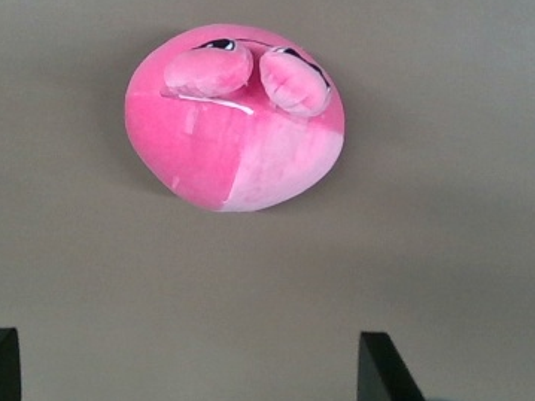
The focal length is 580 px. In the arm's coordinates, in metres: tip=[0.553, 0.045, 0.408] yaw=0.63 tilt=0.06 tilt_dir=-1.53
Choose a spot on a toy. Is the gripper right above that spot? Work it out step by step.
Toy: at (234, 115)
Where the gripper would land: (228, 152)
Error right in the picture ≈ 0.005 m
Error up in the picture ≈ 0.029 m
Picture right, in the arm's axes = (cos(yaw), sin(yaw)) = (cos(0.63), sin(0.63)) = (0.808, 0.589)
Picture up, in the arm's axes = (-sin(yaw), cos(yaw)) = (-0.589, 0.808)
Move = error right × picture right + error up × picture up = 0.005 × (0.808, 0.589) + 0.029 × (-0.589, 0.808) = (-0.013, 0.026) m
New position = tip + move = (0.553, 0.045) + (-0.013, 0.026) = (0.540, 0.071) m
Distance to move = √((-0.013)² + 0.026²) = 0.029 m
Lined up (within 0.02 m)? 0.029 ≥ 0.02, so no
